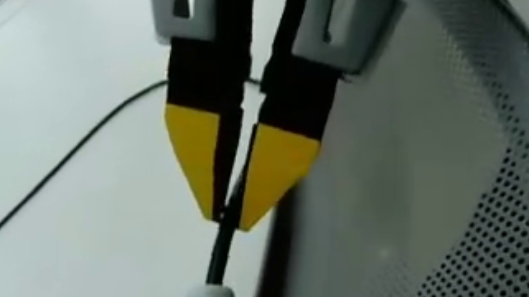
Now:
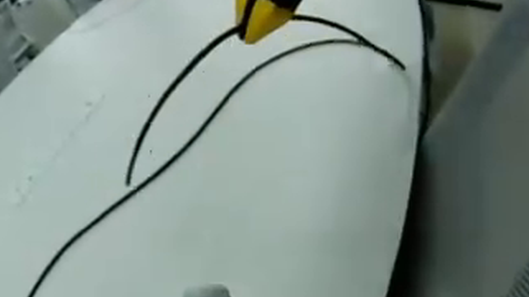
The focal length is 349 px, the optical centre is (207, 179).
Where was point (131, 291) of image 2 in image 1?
out of view
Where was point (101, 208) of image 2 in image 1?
out of view
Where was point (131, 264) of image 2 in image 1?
[12, 285]
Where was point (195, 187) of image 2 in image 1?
[62, 198]
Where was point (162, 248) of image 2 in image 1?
[36, 265]
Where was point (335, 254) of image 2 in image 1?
[197, 258]
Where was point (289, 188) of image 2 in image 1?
[149, 190]
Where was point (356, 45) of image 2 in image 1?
hidden
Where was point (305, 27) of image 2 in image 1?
hidden
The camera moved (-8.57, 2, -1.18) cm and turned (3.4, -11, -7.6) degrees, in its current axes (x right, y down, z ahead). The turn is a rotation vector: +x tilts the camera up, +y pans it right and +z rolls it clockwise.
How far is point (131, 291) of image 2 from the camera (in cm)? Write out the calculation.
Match in image 1: out of view, so can't triangulate
Depth ≈ 37.6 cm
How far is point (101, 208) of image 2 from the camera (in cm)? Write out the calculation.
Match in image 1: out of view, so can't triangulate
Depth ≈ 47.7 cm
